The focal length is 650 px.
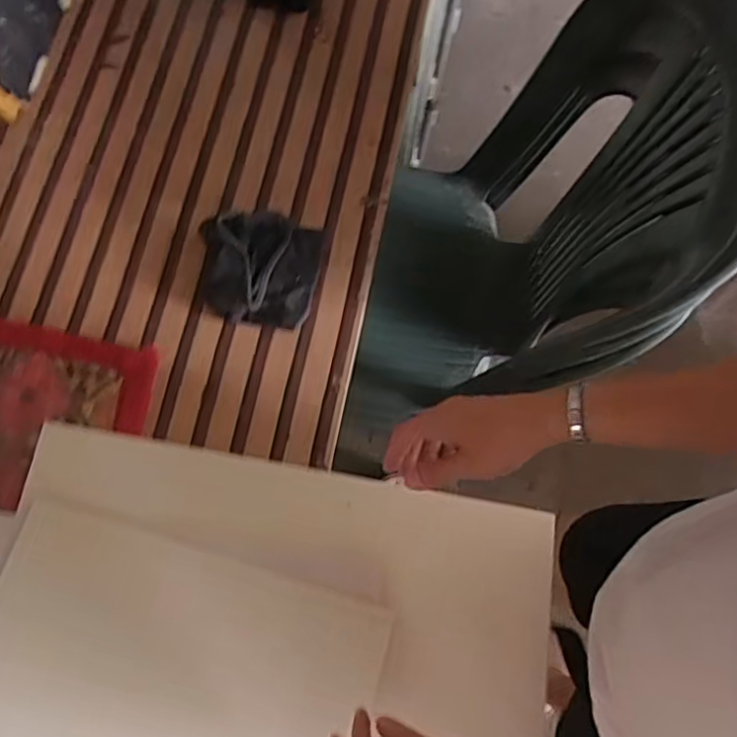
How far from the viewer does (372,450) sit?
1369 mm

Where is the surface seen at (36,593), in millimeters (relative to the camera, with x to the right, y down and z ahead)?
(-316, 214, 580)

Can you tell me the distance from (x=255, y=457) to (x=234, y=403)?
6.3 cm

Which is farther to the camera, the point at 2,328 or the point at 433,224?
the point at 433,224

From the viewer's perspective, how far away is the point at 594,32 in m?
0.815

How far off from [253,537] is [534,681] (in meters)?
0.284

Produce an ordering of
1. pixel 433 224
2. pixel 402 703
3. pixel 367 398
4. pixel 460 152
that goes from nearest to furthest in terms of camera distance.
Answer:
pixel 402 703, pixel 367 398, pixel 433 224, pixel 460 152

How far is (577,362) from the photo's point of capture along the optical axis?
688 mm

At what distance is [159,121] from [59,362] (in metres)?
0.317

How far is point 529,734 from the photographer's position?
546 millimetres

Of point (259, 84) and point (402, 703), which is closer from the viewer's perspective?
point (402, 703)

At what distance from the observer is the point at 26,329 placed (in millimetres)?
666

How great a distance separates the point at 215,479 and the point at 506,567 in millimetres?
292

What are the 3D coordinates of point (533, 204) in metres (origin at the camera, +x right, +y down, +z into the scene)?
(0.430, -0.425, 1.792)

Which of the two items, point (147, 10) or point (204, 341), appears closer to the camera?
point (204, 341)

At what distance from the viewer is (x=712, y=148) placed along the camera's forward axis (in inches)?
25.95

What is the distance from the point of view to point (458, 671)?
0.576 metres

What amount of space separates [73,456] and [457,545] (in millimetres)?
386

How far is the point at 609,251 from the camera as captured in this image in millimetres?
794

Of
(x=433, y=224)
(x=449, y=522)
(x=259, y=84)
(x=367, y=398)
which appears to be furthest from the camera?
(x=433, y=224)

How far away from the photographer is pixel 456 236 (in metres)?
1.070

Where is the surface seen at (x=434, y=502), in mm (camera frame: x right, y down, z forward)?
(63, 134, 640)

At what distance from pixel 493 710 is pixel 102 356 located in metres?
0.512
